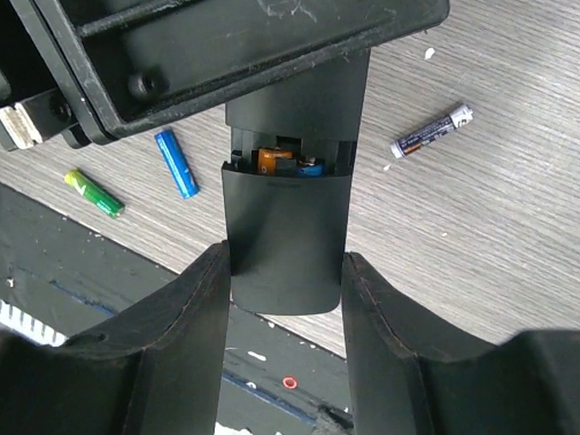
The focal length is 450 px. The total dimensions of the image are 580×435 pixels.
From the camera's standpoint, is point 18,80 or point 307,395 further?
point 307,395

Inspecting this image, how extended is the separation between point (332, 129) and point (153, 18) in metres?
0.05

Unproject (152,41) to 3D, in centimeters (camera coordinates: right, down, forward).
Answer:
(-3.3, -4.2, 10.5)

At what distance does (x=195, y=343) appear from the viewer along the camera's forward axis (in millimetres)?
88

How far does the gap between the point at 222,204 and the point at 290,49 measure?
0.18 meters

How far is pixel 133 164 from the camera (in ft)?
0.95

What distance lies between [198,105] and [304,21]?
31 mm

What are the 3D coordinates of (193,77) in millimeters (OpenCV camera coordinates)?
(-24, -34, 109)

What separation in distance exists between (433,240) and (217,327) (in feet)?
0.56

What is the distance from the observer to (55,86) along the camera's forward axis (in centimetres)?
10.4

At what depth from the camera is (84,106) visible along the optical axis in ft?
0.33

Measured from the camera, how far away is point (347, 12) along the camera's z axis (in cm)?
9.9

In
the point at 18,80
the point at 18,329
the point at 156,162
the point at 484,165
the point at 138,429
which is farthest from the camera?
the point at 18,329

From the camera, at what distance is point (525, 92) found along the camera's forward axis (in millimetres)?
212

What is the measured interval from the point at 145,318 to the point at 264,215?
0.180 feet

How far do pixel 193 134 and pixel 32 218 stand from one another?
0.503 ft

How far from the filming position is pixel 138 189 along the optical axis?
29.5cm

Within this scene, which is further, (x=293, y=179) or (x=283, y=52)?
(x=293, y=179)

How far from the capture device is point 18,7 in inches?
3.58

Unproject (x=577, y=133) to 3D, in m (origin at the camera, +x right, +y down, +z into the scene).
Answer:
(0.138, -0.040, 0.212)

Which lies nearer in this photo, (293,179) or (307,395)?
(293,179)

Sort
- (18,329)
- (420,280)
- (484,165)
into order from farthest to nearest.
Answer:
(18,329) → (420,280) → (484,165)

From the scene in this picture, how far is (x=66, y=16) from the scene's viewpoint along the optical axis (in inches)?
3.59
